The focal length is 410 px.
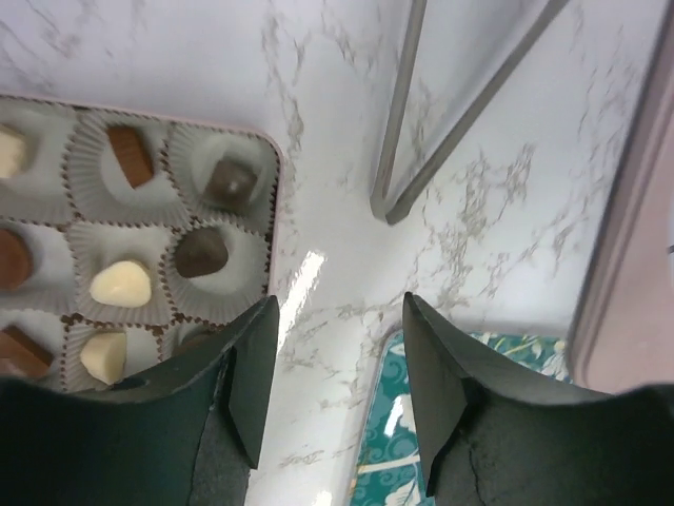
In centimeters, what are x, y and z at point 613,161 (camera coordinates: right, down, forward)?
(24.8, -8.5, 37.5)

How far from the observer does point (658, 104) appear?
0.374 meters

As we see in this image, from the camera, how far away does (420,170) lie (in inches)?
12.62

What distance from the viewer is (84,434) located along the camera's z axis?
0.147ft

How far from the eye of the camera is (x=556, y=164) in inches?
14.06

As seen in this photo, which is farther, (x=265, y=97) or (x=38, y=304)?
(x=265, y=97)

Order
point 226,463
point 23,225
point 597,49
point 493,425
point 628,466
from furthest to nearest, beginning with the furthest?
point 597,49, point 23,225, point 226,463, point 493,425, point 628,466

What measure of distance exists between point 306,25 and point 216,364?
0.832ft

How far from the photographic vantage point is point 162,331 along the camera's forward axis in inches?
10.36

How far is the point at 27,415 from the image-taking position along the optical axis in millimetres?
37

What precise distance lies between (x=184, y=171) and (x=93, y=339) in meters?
0.120

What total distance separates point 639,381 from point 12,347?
1.911 feet

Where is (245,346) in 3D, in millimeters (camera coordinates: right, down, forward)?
(-24, 22, 101)

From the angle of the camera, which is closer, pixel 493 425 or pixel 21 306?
pixel 493 425

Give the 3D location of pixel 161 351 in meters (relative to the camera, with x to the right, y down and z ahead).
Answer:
(-0.119, 0.064, 0.271)

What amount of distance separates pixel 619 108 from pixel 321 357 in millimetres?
340

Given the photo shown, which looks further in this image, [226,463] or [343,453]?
[343,453]

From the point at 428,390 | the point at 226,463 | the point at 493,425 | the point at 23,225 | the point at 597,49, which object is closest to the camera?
the point at 493,425

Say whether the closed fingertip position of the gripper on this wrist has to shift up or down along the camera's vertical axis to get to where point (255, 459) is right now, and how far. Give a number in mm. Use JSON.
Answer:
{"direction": "down", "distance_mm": 37}

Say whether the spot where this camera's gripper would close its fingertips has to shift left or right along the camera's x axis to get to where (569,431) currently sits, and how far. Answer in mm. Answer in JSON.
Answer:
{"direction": "right", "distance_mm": 27}

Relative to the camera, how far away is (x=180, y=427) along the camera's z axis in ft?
0.203

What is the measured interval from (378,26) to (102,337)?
0.276 metres

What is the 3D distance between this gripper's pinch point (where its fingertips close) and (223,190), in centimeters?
15.0

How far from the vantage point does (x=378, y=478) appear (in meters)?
0.380

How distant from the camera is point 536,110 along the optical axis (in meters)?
0.338

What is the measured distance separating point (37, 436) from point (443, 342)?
0.081 m

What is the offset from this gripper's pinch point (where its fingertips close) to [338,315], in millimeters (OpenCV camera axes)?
(-2, 30, 182)
